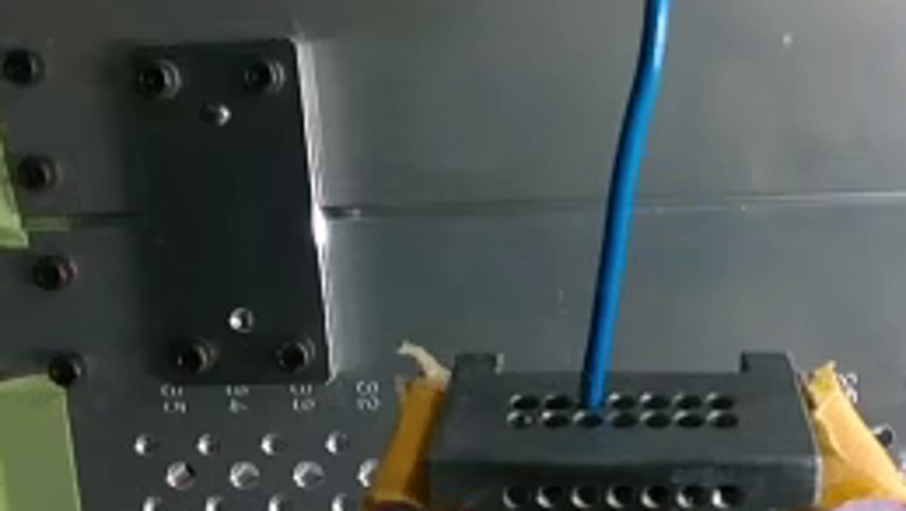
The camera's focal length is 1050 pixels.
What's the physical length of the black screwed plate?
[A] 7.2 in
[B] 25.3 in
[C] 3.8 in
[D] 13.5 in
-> [C] 3.8 in
